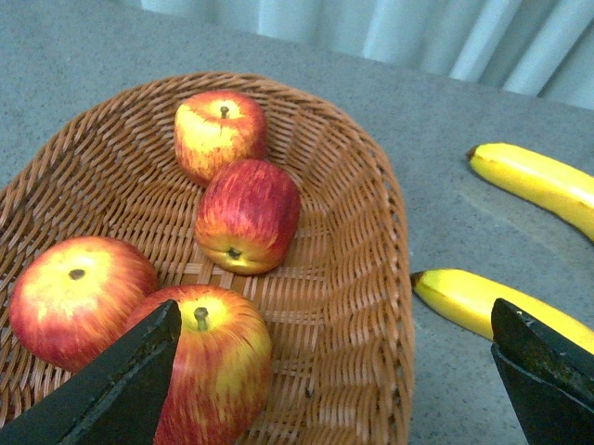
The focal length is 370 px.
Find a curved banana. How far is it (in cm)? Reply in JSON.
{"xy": [541, 180], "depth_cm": 33.7}
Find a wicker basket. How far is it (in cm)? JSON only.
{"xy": [106, 176], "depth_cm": 27.1}
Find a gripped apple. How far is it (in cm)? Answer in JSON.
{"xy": [75, 297], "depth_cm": 17.1}
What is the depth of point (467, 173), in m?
0.371
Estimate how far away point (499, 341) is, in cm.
9.3
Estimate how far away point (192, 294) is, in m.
0.184
